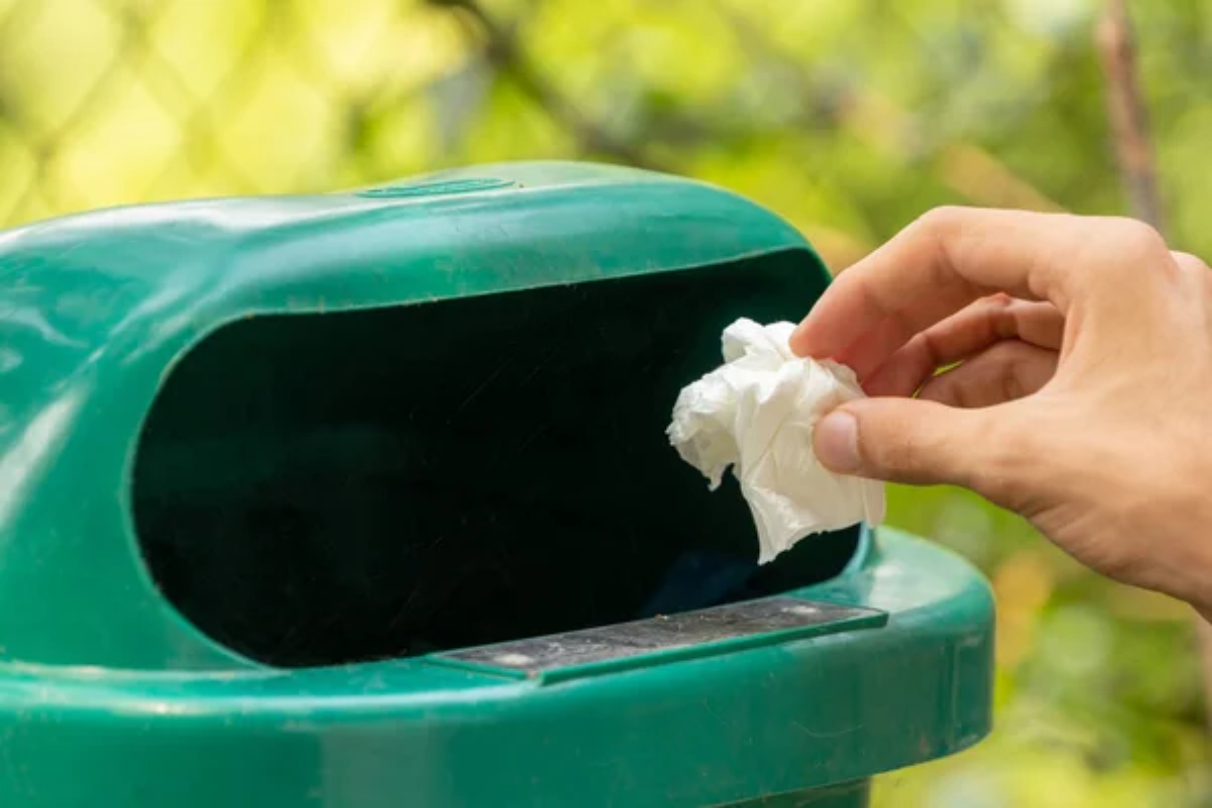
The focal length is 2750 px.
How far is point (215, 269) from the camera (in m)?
0.999
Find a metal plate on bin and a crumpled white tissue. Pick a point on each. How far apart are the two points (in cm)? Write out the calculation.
Metal plate on bin: at (665, 637), depth ≈ 101.8 cm
Crumpled white tissue: at (772, 437), depth ≈ 104.1 cm
Gap in the image plane ≈ 8.4 cm
Depth gap = 104.1 - 101.8 = 2.3 cm
Total distance = sqrt(gap in the image plane^2 + depth gap^2) = sqrt(8.4^2 + 2.3^2) = 8.7 cm
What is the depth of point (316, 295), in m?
0.998
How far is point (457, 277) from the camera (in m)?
1.021
